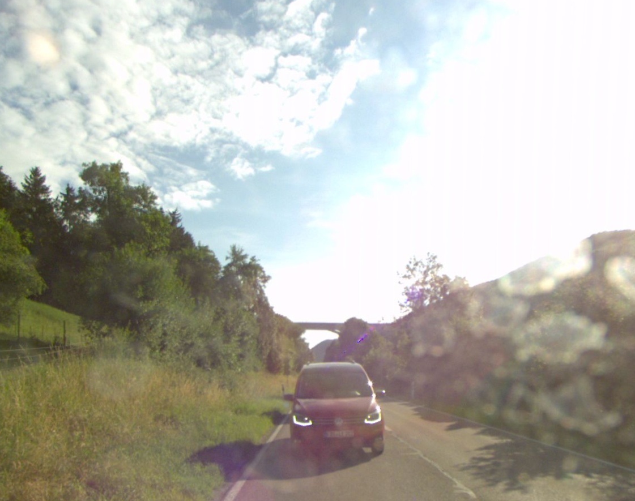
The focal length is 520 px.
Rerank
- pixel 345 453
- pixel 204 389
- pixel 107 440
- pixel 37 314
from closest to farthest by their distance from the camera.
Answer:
pixel 107 440
pixel 345 453
pixel 204 389
pixel 37 314

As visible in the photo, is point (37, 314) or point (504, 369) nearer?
point (504, 369)

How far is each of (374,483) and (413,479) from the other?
0.66 meters

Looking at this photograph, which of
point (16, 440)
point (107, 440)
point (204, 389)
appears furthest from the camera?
point (204, 389)

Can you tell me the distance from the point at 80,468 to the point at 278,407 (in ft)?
51.3

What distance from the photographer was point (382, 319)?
4900 cm

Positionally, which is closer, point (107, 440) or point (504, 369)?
point (107, 440)

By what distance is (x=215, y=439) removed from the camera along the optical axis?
10.9 m

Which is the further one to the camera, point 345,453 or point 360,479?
point 345,453

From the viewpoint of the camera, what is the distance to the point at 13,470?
5936mm

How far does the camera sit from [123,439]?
27.4 ft

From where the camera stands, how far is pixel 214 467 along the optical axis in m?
8.12

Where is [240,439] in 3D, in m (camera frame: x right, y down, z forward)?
(-1.80, 4.28, 11.27)

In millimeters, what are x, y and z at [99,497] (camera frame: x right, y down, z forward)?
(-2675, 2955, 5766)

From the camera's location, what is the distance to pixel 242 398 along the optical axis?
2082 cm

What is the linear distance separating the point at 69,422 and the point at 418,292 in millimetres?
40799

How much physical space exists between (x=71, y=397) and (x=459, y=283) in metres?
44.5

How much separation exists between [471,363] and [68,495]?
2442cm

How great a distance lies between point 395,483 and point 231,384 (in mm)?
14049

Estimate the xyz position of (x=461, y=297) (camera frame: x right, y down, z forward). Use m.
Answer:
(13.35, 4.38, 48.26)

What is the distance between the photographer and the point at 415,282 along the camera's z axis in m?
49.7

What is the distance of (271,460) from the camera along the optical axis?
9.41 meters

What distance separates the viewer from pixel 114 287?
18918 millimetres
